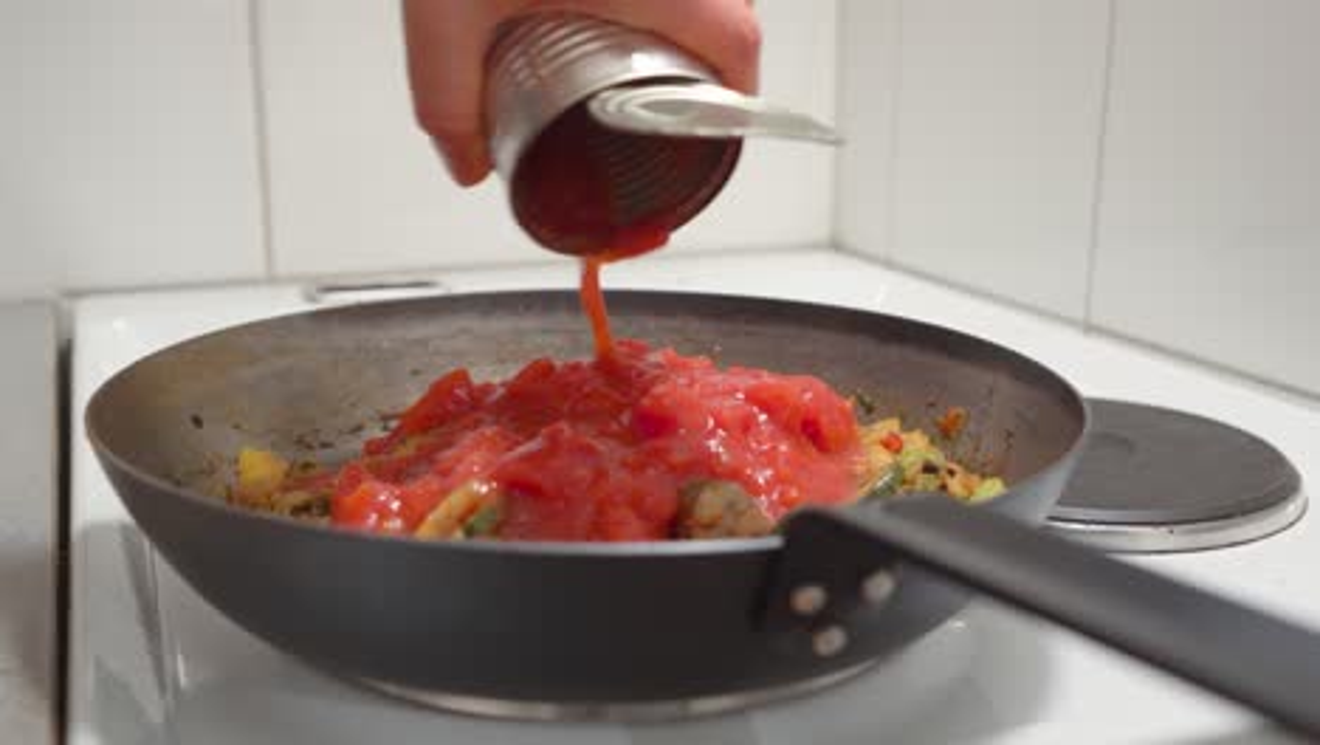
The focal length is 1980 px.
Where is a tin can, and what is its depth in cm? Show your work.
Position in the image: (588, 153)
Endpoints: (511, 23), (667, 235)
Apparent span = sqrt((667 - 511)^2 + (235 - 23)^2) = 263 px
Actual span: about 8.2 cm
Depth = focal length * actual span / apparent span = 1980 * 8.2 / 263 = 61.7 cm
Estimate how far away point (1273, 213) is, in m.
0.802
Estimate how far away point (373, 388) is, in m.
0.743
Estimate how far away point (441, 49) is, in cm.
57.7
